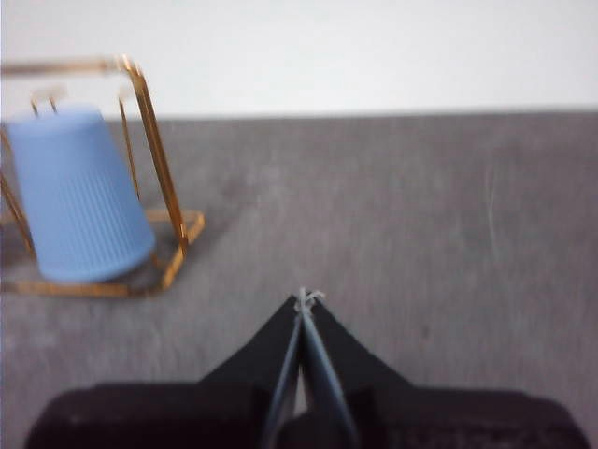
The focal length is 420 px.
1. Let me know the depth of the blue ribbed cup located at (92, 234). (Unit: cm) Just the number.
28.6
